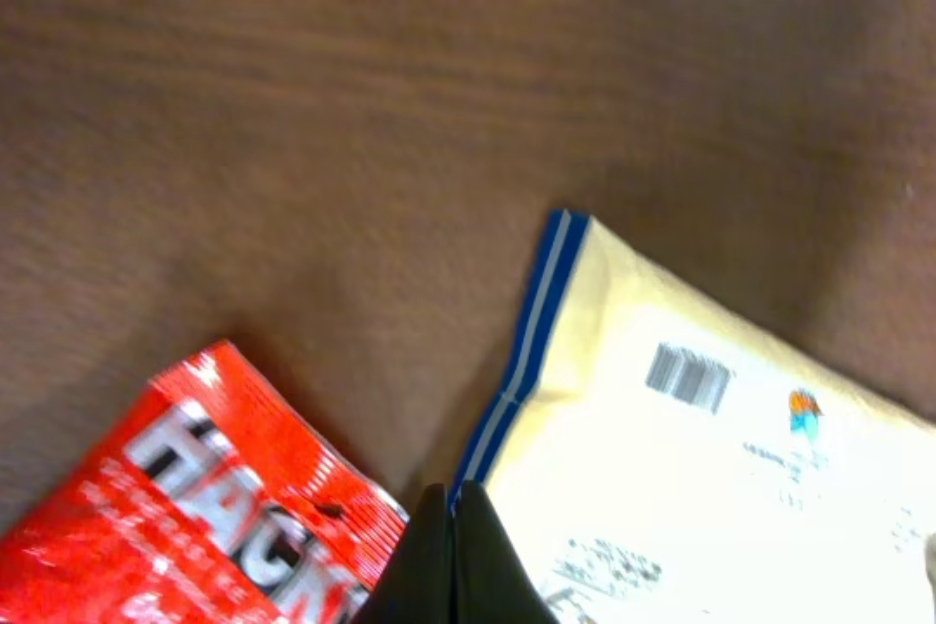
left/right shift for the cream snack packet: right: 0.091 m
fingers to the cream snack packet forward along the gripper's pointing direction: 0.076 m
